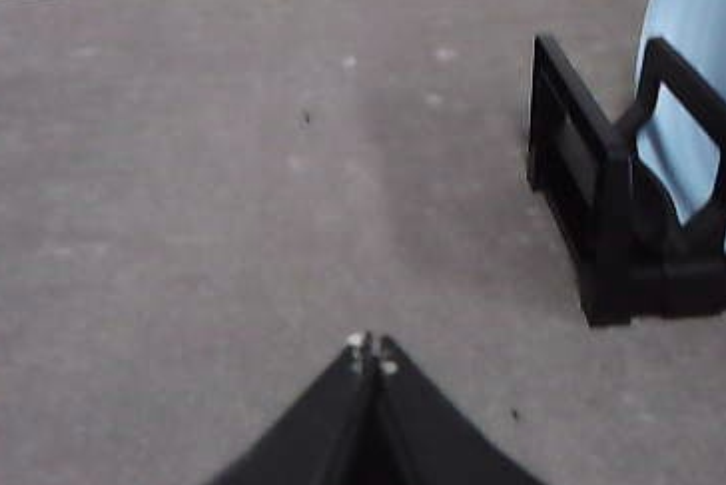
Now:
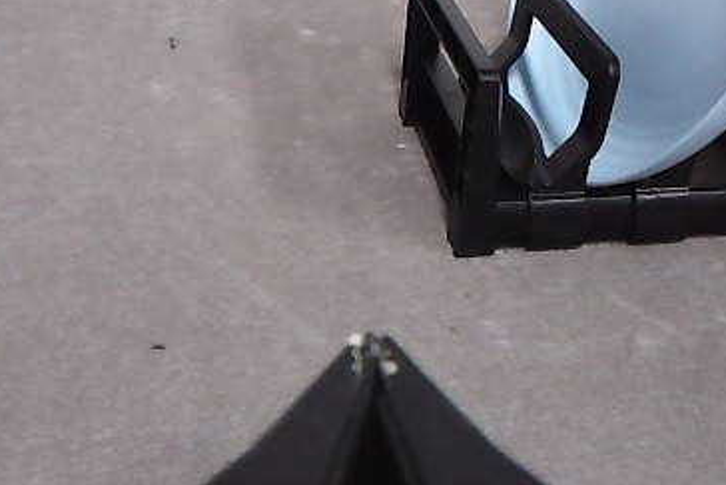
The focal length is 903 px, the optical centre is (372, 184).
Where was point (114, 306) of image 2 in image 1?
[266, 381]
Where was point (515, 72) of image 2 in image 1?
[644, 135]
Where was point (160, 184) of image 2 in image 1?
[302, 259]
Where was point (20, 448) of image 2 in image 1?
out of view
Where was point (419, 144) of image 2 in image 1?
[549, 209]
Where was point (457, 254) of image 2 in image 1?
[592, 324]
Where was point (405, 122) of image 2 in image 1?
[534, 187]
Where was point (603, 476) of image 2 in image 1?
out of view
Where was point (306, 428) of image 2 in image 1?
on the gripper
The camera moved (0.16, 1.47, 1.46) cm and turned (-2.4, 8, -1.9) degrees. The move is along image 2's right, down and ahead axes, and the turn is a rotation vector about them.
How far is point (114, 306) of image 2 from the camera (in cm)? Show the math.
Match in image 1: (266, 381)
Lens distortion: small
Corrected for the turn = (266, 381) rotated by (2.4, -8, 1.9) degrees = (131, 341)
Shift in y = 341 - 306 = 35 px
Pixels from centre = 341 - 184 = 157 px
Depth = (focal length × move down - pixels from centre × move ahead) / shift = (903 × 1.47 - 157 × 1.46) / 35 = (1327.41 - 229.22) / 35 = 1098.19 / 35 = 31.4 cm
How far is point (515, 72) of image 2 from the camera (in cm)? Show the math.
Match in image 1: (644, 135)
Lens distortion: small
Corrected for the turn = (644, 135) rotated by (2.4, -8, 1.9) degrees = (514, 106)
Shift in y = 106 - 72 = 34 px
Pixels from centre = 106 - 184 = -78 px
Depth = (focal length × move down - pixels from centre × move ahead) / shift = (903 × 1.47 - (-78) × 1.46) / 34 = (1327.41 - (-113.88)) / 34 = 1441.29 / 34 = 42.4 cm
